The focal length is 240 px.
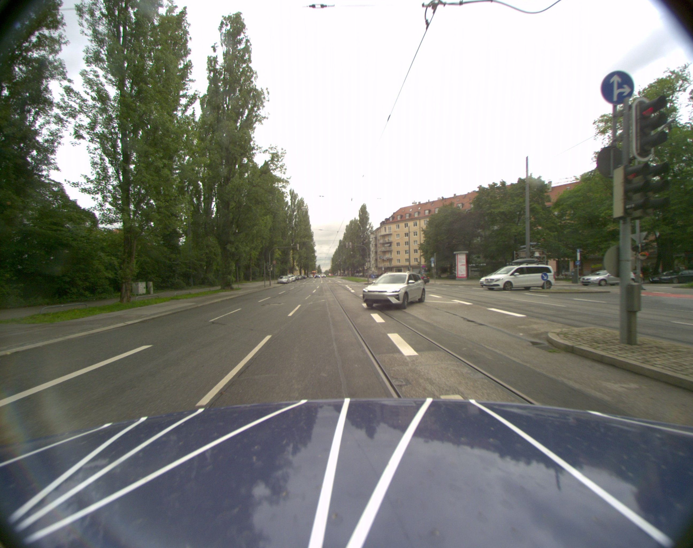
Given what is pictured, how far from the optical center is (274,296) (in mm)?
19226

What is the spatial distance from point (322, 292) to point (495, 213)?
30999mm

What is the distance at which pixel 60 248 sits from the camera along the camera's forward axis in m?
14.7

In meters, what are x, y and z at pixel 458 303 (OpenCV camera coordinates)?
(5.37, 1.27, 11.81)

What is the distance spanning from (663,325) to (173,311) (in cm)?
1820

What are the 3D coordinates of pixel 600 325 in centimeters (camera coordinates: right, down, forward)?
(694, 134, 668)

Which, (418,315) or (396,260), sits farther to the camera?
(396,260)

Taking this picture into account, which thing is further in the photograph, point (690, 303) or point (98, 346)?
point (690, 303)

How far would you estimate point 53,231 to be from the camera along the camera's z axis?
14.7m

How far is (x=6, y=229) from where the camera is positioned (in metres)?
12.5

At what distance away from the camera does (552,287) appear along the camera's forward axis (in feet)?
59.5

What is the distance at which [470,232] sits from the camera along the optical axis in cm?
3746

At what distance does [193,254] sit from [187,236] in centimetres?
594

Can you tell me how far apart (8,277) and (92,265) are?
14.1 ft

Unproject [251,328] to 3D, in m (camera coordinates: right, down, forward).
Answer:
(-3.07, 1.64, 7.76)

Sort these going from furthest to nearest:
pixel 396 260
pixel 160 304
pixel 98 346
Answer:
pixel 396 260 → pixel 160 304 → pixel 98 346

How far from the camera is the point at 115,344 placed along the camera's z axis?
6.63 metres

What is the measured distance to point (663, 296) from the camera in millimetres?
13151

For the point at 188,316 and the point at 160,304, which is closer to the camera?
the point at 188,316

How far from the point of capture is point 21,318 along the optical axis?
421 inches

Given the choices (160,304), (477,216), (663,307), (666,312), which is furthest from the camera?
(477,216)

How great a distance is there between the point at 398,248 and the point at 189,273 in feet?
204

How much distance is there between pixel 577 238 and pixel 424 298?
36.1 m
